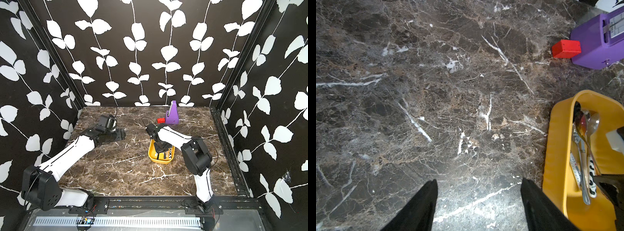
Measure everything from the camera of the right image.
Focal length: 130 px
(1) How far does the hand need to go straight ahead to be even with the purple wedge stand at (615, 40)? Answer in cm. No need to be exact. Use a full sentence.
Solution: The forward offset of the purple wedge stand at (615, 40) from the gripper's fingertips along the gripper's axis is 25 centimetres.
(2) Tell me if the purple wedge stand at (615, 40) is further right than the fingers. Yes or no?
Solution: Yes
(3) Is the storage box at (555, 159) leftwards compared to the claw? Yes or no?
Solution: No
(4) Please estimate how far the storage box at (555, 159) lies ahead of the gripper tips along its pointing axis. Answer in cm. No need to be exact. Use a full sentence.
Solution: Only counting the approach direction, the storage box at (555, 159) is forward of the fingertip plane by 12 centimetres.
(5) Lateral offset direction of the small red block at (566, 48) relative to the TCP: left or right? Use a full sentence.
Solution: The side of the gripper that the small red block at (566, 48) is on is the right.
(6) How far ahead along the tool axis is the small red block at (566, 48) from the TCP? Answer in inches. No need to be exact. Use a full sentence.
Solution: Along the tool axis, the small red block at (566, 48) sits beyond the tool tip by 11 inches.
